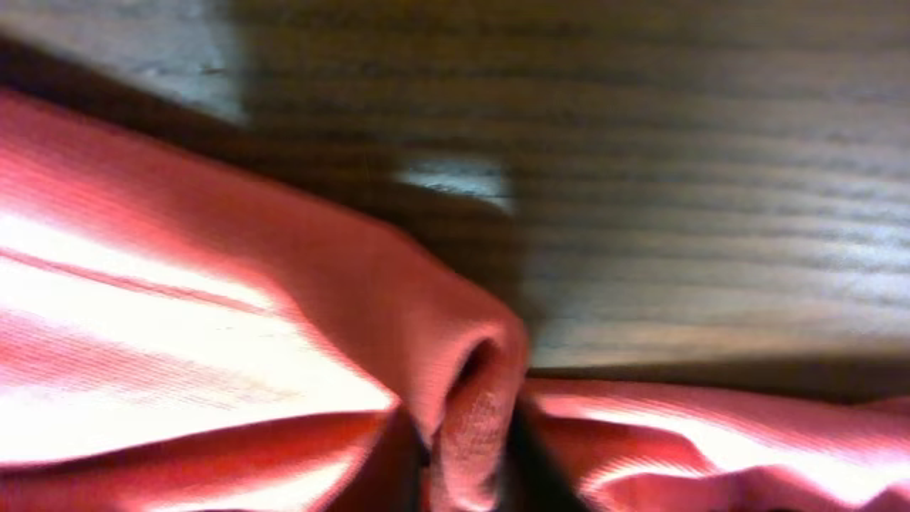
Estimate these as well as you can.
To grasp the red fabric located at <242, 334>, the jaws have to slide left.
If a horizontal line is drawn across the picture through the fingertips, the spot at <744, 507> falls below it.
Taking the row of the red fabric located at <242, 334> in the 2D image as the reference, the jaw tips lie below it.
